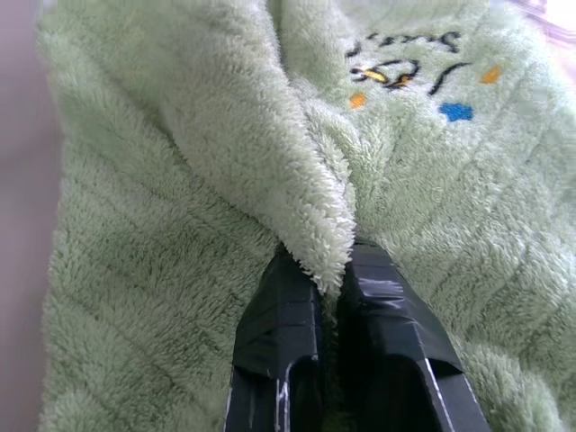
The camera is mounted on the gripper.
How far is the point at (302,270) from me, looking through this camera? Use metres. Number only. 0.069
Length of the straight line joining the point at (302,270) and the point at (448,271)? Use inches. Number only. 1.5
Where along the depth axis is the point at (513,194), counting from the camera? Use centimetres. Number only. 8.7
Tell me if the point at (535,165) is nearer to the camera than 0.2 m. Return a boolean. True
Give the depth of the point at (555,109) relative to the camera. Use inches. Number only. 3.7
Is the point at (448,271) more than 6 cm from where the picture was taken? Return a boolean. True
